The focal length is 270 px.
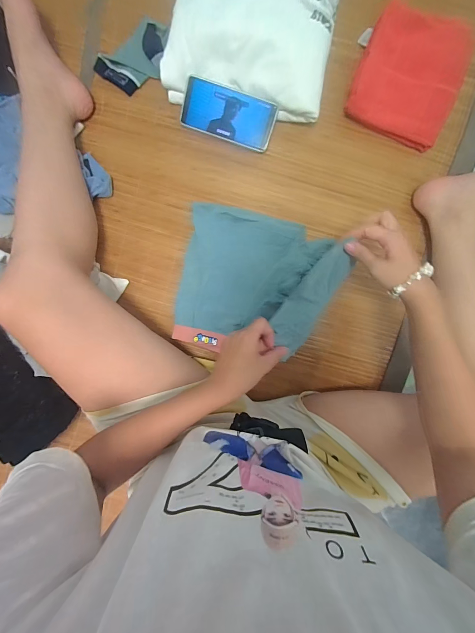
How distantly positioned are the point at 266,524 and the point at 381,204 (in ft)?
1.759

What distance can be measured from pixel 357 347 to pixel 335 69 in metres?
0.500

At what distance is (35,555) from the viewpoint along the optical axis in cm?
17.7

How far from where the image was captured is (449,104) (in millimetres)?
459

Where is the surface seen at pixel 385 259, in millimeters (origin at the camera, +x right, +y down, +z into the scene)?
(192, -74, 357)

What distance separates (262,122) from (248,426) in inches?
19.21

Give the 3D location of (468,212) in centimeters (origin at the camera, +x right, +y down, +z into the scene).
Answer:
(37.6, -16.9, 44.7)

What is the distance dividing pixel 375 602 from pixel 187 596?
0.125 metres

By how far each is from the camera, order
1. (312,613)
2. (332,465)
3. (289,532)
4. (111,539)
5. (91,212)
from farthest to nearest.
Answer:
1. (91,212)
2. (332,465)
3. (289,532)
4. (111,539)
5. (312,613)

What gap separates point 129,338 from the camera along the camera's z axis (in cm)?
41.1

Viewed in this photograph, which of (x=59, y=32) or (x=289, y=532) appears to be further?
(x=59, y=32)

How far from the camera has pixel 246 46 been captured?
42.5 cm

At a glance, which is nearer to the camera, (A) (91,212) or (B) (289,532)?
(B) (289,532)

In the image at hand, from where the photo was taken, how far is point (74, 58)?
0.486 m

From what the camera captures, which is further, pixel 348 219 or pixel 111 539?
pixel 348 219

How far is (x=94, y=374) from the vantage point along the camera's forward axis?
1.256ft

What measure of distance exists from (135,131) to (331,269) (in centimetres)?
43.2

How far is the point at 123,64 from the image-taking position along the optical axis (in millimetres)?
476

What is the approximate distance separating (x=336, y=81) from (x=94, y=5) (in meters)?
0.443

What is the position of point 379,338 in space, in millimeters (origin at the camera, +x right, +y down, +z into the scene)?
(273, 43, 527)

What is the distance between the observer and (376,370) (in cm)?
53.3

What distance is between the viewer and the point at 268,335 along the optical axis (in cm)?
38.6

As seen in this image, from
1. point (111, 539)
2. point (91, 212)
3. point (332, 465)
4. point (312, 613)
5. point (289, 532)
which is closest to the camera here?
point (312, 613)
